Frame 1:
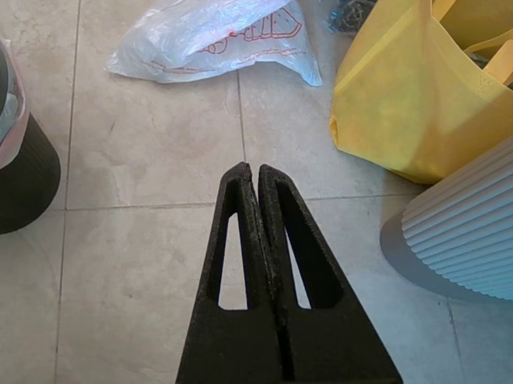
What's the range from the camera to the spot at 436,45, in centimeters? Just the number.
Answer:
47.3
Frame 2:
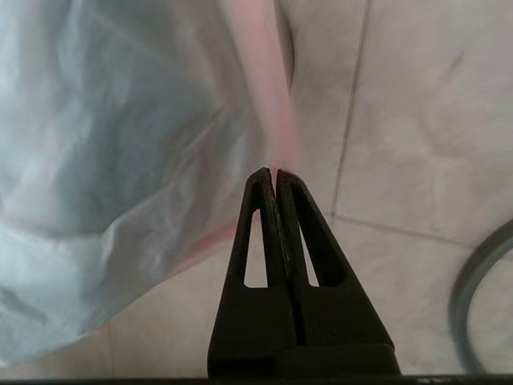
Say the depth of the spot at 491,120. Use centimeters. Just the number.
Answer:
27.2
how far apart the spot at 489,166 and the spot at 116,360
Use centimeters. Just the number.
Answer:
57.3
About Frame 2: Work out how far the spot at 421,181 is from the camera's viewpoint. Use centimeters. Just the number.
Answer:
30.3
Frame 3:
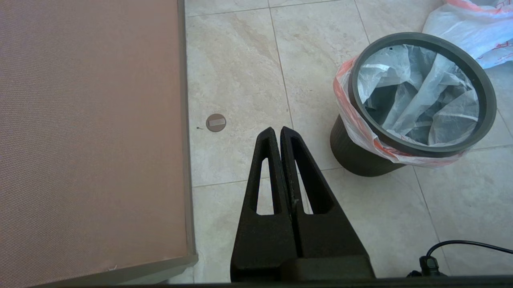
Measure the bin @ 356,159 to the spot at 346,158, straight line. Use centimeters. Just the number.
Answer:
3.5
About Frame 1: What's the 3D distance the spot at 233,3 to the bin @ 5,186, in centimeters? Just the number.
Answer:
43.8
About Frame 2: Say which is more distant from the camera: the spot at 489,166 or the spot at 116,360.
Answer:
spot at 116,360
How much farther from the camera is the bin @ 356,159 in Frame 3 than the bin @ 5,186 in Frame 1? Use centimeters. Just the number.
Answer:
9.7
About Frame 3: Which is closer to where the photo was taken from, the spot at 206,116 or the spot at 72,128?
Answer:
spot at 72,128
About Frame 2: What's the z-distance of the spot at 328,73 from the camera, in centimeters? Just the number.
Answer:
30.5
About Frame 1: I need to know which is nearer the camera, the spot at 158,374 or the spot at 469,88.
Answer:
spot at 469,88
